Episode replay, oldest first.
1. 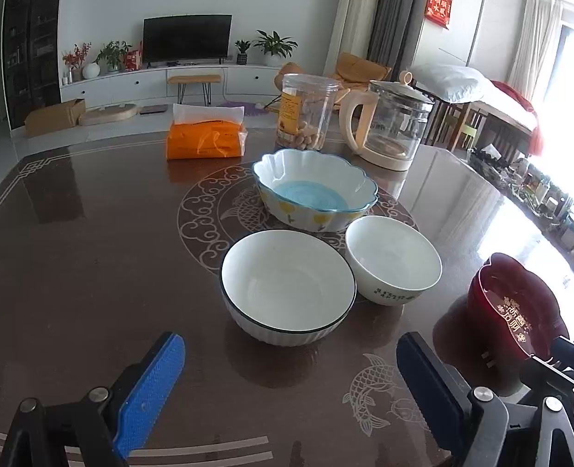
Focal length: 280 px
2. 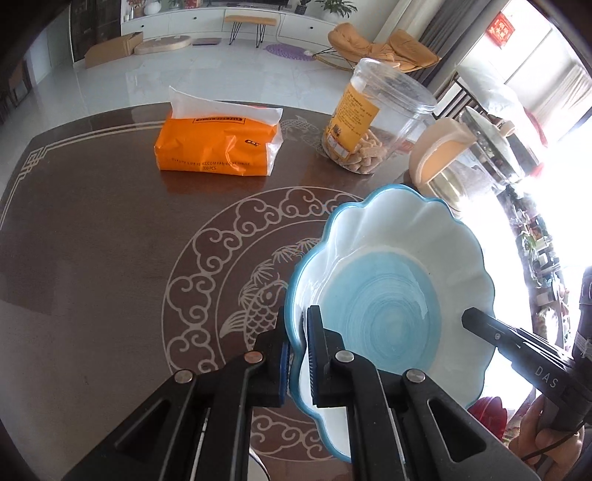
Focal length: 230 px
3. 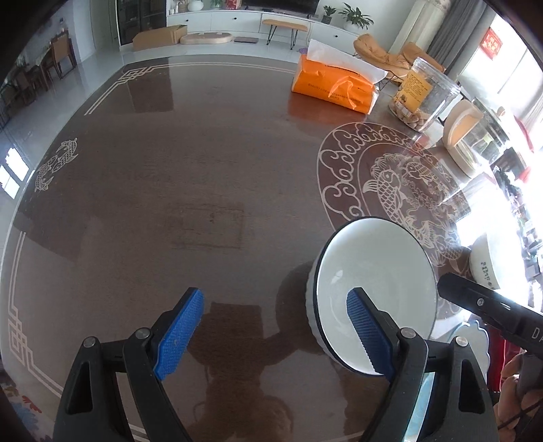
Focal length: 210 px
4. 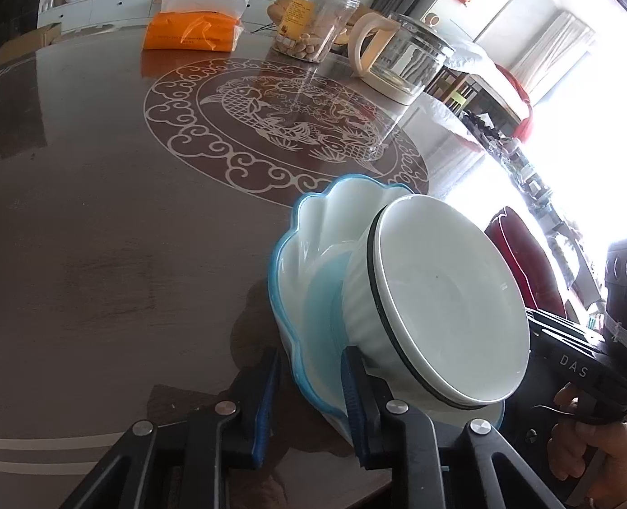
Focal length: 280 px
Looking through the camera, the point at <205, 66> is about 287 millimeters away.
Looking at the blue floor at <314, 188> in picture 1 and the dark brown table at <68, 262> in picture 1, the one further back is the blue floor.
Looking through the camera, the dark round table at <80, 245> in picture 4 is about 123 millimeters away.
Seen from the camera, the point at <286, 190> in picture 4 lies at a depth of 212 millimeters.
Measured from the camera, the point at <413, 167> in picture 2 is 307 millimeters away.
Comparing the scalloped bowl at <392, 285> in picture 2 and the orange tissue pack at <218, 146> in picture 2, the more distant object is the orange tissue pack.
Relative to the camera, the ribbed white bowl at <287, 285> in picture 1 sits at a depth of 258 millimeters.
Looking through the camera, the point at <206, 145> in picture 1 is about 482 millimeters away.
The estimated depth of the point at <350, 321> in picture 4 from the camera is 112 millimeters.
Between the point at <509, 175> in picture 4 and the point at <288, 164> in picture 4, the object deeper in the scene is the point at <509, 175> in picture 4.
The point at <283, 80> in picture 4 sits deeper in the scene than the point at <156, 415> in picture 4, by 233 millimeters.
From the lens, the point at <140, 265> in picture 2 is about 193 millimeters away.
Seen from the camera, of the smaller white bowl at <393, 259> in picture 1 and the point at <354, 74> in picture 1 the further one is the point at <354, 74> in picture 1.
